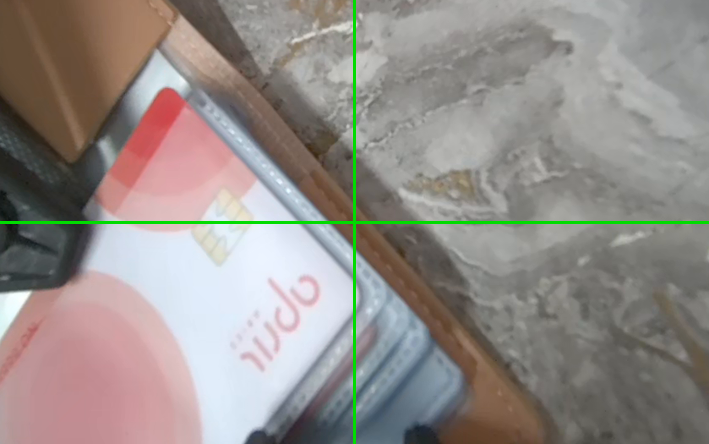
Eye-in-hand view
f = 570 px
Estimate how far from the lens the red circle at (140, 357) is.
about 11.2 cm
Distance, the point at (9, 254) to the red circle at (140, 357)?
about 3.2 cm
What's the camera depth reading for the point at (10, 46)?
about 12.6 cm
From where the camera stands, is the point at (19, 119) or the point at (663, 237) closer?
the point at (663, 237)
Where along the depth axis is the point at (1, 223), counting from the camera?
about 10.6 cm
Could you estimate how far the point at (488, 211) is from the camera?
about 10.0 cm
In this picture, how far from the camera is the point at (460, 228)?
about 10.2 cm
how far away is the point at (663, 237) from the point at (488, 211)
about 2.7 cm
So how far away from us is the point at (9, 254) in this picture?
about 11.1 cm
